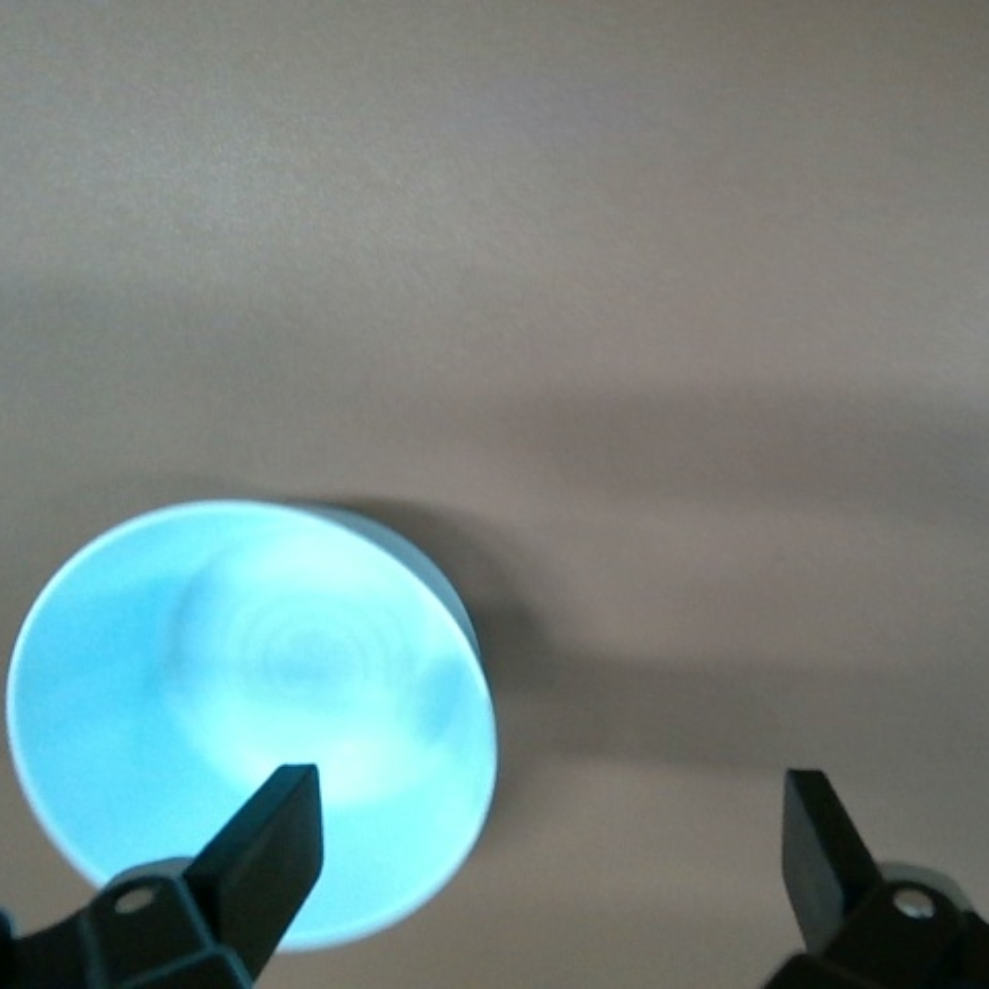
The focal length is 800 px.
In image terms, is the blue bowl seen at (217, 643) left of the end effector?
yes
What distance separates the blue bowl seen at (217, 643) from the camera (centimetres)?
Roughly 22.7 cm.
